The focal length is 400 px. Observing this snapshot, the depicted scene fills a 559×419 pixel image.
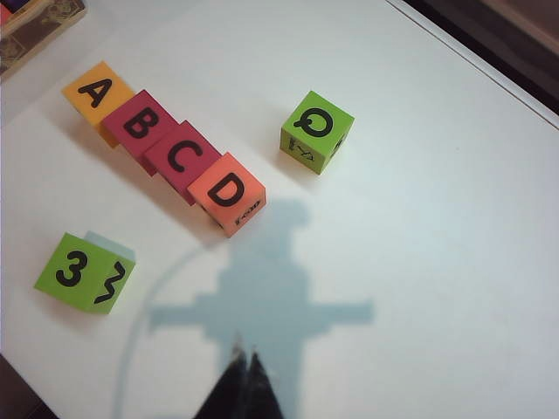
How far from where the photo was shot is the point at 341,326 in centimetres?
37.7

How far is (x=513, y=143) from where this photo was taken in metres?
0.43

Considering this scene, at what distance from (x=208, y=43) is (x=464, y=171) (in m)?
0.32

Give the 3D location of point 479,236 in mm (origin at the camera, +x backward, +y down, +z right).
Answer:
(-406, 29, 198)

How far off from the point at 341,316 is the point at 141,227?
0.21 metres

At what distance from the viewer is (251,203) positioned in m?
0.35

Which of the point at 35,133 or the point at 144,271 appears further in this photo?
the point at 35,133

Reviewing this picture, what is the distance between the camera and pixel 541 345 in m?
0.38

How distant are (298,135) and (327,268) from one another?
0.434ft

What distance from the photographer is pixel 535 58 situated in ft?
1.53

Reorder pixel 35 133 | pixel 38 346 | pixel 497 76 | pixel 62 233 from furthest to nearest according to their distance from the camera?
1. pixel 497 76
2. pixel 35 133
3. pixel 62 233
4. pixel 38 346

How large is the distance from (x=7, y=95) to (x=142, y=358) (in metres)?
0.31

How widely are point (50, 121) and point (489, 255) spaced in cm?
47.3

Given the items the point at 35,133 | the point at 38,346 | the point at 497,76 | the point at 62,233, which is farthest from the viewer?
the point at 497,76

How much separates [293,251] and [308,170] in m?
0.09

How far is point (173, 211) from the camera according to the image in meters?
0.40

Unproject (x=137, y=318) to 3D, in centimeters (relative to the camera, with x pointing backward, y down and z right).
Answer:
(-37.1, 10.3, -13.7)

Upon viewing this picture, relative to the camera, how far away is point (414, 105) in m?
0.44

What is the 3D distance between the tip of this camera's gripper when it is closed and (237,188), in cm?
26.8

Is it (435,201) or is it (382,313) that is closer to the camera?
(382,313)

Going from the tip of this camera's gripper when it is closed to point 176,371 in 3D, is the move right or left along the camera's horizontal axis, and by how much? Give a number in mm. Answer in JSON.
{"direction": "left", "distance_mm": 88}

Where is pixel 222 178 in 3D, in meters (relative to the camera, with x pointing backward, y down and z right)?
(-0.358, -0.027, -0.056)

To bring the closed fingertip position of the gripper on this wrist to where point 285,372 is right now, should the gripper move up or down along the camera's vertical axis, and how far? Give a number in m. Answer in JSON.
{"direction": "down", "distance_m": 0.113}

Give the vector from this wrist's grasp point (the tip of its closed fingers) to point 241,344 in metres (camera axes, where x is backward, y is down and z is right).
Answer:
(-0.274, 0.089, -0.031)

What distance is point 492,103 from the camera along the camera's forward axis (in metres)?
0.45

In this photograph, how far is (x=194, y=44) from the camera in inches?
17.81

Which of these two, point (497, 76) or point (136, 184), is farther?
point (497, 76)
